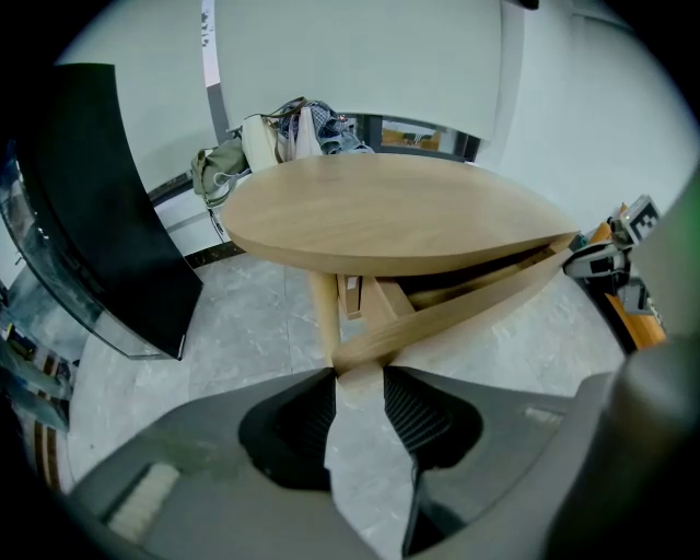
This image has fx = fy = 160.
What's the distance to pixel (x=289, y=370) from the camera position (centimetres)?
44.8 cm
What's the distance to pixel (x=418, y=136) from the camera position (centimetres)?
101.9 cm
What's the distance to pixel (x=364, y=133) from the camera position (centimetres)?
78.2 cm
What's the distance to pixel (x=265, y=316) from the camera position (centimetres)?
57.1 cm
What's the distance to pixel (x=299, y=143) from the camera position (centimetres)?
51.1 cm
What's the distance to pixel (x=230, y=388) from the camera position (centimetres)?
39.0 cm
